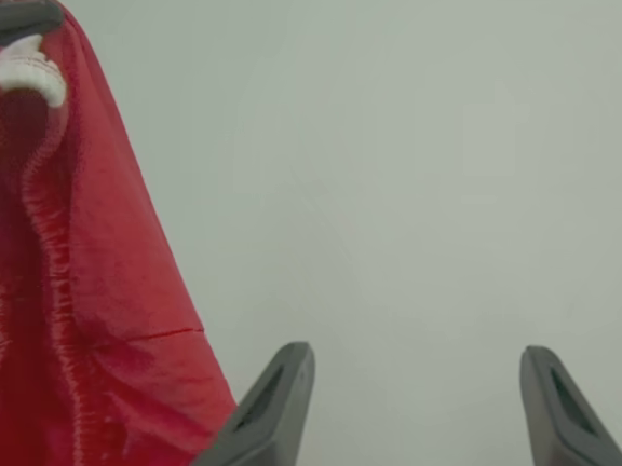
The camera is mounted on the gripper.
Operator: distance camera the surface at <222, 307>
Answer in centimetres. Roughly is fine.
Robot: About 71 centimetres from the camera.
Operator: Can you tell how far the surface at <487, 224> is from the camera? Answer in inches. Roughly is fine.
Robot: Looks like 21 inches.
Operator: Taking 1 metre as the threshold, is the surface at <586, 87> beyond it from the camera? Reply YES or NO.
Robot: NO
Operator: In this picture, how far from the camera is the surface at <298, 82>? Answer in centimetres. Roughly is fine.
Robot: Close to 63 centimetres.
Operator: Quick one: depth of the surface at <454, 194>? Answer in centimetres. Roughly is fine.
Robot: 56 centimetres from the camera.
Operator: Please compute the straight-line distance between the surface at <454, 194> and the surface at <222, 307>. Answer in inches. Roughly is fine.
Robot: 13 inches or so.
